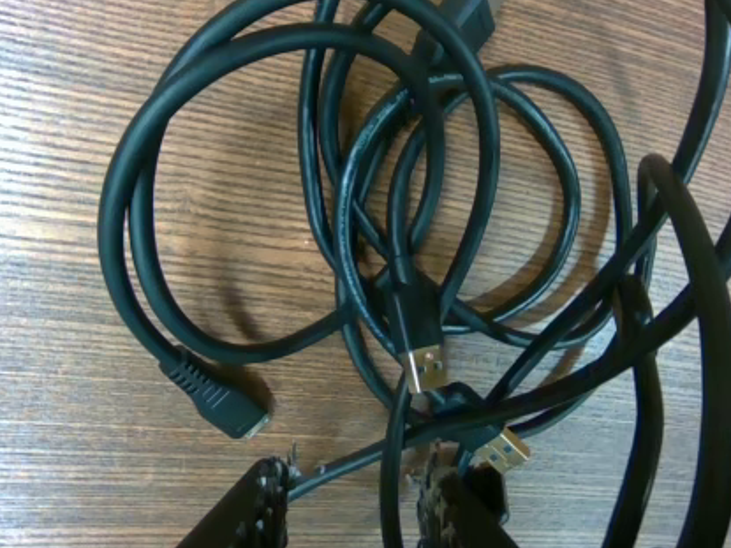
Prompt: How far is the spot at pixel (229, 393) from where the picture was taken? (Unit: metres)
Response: 0.170 metres

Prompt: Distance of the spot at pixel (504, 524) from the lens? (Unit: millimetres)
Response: 210 millimetres

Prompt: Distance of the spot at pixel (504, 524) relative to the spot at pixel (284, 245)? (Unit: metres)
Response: 0.131 metres

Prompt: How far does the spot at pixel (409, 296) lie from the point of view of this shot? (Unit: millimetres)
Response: 166 millimetres

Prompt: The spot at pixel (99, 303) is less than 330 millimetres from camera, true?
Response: Yes

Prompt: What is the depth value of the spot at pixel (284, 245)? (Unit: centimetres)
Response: 18.1 centimetres

